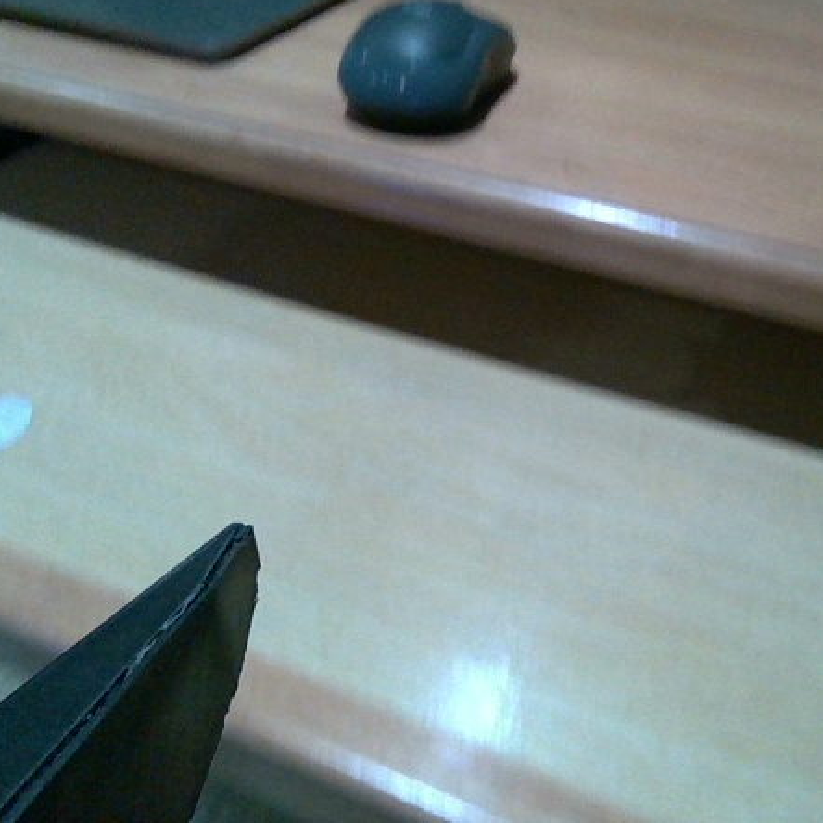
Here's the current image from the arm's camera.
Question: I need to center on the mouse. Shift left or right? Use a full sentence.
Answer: Relative to the gripper, the mouse is on the left.

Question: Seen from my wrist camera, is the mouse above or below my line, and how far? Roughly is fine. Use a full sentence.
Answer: Aligning the fingers with the mouse, as seen in the wrist camera, takes a vertical move of 3 centimetres up.

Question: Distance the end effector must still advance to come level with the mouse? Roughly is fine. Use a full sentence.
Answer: The axial distance from the jaws to the mouse is 25 centimetres.

